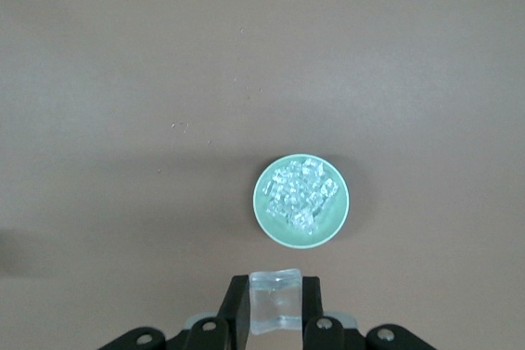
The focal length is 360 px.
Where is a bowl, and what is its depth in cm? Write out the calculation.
Position in the image: (302, 203)
Opposite edges: (252, 201), (349, 201)
Span in pixels = 349 - 252 = 97 px
True span ≈ 13.7 cm
Depth = focal length * true span / span in pixels = 360 * 13.7 / 97 = 50.8 cm
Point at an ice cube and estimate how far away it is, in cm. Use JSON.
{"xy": [275, 300], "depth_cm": 15.2}
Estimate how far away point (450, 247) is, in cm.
56.0
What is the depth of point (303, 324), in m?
0.12
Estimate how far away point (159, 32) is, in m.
0.53
